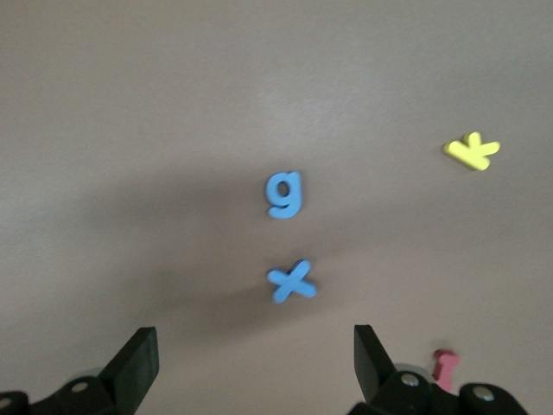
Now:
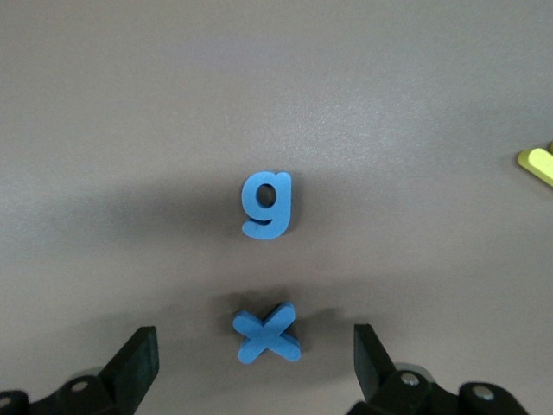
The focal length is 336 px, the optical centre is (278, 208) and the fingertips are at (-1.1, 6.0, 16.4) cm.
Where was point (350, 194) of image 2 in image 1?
[339, 181]
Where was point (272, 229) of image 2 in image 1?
[290, 210]
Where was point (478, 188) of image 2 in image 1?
[420, 170]
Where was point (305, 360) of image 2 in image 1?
[319, 295]
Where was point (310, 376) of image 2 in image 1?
[323, 306]
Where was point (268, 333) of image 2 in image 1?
[292, 280]
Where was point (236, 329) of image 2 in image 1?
[270, 281]
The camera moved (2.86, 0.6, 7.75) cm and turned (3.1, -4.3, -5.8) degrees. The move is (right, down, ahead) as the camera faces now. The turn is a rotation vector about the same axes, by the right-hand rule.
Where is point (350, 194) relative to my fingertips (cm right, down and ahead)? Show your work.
Same point in image 1: (339, 181)
Lens distortion: small
With the camera's turn undone = (339, 181) rotated by (-3.1, 4.3, 5.8) degrees = (367, 207)
Disparity in x = 367 - 350 = 17 px
Pixels from centre = 367 - 278 = 89 px
Depth = (focal length × move right - pixels from centre × move ahead) / disparity = (336 × 2.86 - 89 × 7.75) / 17 = (960.96 - 689.75) / 17 = 271.21 / 17 = 16.0 cm
Right of the camera = (x - centre x) × depth / focal length = (350 - 278) × 16.0 / 336 = 3.4 cm
Down from the camera = (y - centre y) × depth / focal length = (194 - 208) × 16.0 / 336 = -0.7 cm
Offset = (right, down, depth) - fingertips = (3.4, -0.7, 16.0) - (-1.1, 6.0, 16.4) = (4.5, -6.7, -0.4) cm
Between the fingers? no
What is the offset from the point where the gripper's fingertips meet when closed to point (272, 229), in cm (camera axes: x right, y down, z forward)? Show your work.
Same point in image 1: (290, 210)
Lens distortion: small
With the camera's turn undone = (290, 210) rotated by (-3.1, 4.3, 5.8) degrees = (314, 231)
Disparity in x = 314 - 272 = 42 px
Pixels from centre = 314 - 278 = 36 px
Depth = (focal length × move right - pixels from centre × move ahead) / disparity = (336 × 2.86 - 36 × 7.75) / 42 = (960.96 - 279) / 42 = 681.96 / 42 = 16.2 cm
Right of the camera = (x - centre x) × depth / focal length = (272 - 278) × 16.2 / 336 = -0.3 cm
Down from the camera = (y - centre y) × depth / focal length = (229 - 208) × 16.2 / 336 = 1.0 cm
Offset = (right, down, depth) - fingertips = (-0.3, 1.0, 16.2) - (-1.1, 6.0, 16.4) = (0.8, -5.0, -0.2) cm
Between the fingers? no
